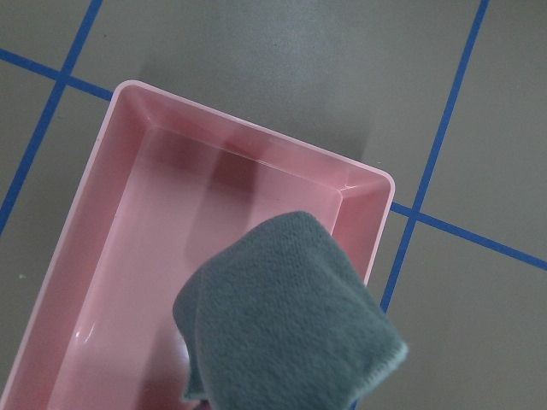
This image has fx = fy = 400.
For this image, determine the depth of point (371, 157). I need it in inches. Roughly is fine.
18 in.
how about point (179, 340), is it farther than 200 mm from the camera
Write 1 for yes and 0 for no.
1
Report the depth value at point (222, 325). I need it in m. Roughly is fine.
0.19 m.
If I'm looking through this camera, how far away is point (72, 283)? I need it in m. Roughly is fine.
0.34 m.
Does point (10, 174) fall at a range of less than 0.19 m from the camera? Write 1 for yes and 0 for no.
0
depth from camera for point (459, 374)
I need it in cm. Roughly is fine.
46 cm.
